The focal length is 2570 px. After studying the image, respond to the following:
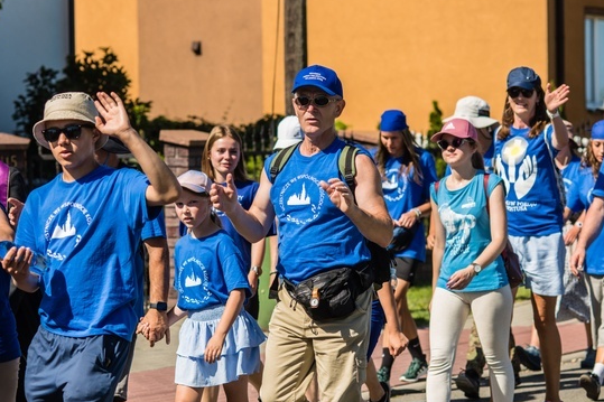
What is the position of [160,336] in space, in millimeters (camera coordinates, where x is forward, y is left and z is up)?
(10990, 605, -581)

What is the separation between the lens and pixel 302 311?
1141 centimetres

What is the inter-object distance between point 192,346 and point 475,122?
17.6 ft

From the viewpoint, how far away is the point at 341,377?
37.1 ft

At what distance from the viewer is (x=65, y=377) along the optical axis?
31.9 ft

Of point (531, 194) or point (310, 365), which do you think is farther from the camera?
point (531, 194)

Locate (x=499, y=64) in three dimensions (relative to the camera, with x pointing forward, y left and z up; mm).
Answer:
(38436, -2950, 2045)

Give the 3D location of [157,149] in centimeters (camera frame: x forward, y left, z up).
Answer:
(3427, 193, 69)

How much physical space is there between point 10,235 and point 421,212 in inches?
308

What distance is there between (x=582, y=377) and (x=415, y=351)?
6.66ft

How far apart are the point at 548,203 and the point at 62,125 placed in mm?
7150

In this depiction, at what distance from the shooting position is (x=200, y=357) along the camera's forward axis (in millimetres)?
12693

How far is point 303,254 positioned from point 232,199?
408mm

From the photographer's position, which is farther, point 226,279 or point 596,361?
point 596,361

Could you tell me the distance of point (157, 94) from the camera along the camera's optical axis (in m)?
48.1

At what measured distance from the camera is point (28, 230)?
33.1ft

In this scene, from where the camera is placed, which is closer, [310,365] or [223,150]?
[310,365]

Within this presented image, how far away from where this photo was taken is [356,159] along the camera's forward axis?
11247 millimetres

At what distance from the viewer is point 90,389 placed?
9678mm

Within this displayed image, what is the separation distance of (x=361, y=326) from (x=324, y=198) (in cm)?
65

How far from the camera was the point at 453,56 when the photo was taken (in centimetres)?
3916

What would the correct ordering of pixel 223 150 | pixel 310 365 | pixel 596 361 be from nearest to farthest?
pixel 310 365 < pixel 223 150 < pixel 596 361

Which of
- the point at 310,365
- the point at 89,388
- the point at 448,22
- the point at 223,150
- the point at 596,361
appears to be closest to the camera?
the point at 89,388
